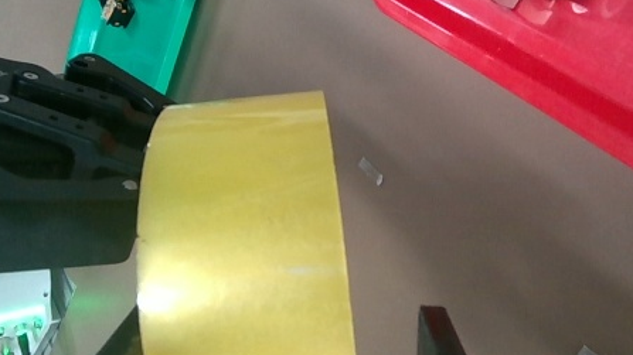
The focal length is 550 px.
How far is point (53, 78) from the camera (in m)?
0.22
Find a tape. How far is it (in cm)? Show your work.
Pixel: (249, 268)
Endpoints: (138, 290), (348, 270)
Span in the image = √((348 - 138)² + (290 - 270)²) = 211 px
Physical span ≈ 4.7 cm
Depth = focal length × physical span / span in the image = 550 × 4.7 / 211 = 12.3 cm
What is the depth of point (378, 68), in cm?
44.9
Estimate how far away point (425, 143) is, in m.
0.41
